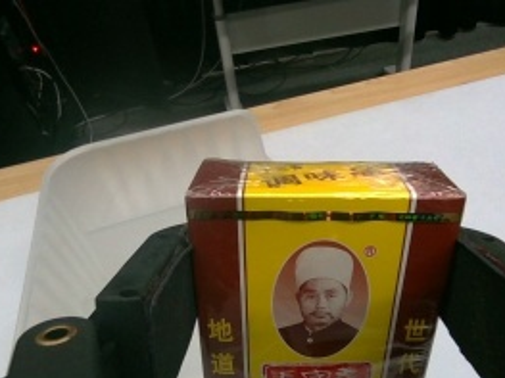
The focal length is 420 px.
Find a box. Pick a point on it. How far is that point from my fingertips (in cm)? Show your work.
Where the fingertips would meet: at (314, 258), depth ≈ 11.4 cm
Box: at (325, 236), depth ≈ 8.6 cm
Ahead = object depth - fingertip depth = 8.6 - 11.4 = -2.8 cm
Right of the fingertips ≈ 0.0 cm
Down from the fingertips ≈ -0.6 cm
Distance = sqrt(ahead^2 + right^2 + down^2) = sqrt((-2.8)^2 + 0.0^2 + (-0.6)^2) = 2.9 cm
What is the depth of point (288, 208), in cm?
8.3
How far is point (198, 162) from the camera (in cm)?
26.8
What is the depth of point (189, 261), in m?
0.09
